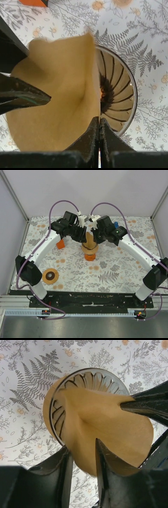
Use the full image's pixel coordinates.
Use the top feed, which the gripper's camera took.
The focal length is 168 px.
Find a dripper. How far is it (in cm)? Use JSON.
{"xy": [119, 90], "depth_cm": 18.4}
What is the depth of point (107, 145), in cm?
8.6
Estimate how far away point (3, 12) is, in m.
0.370
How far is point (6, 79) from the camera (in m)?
0.095
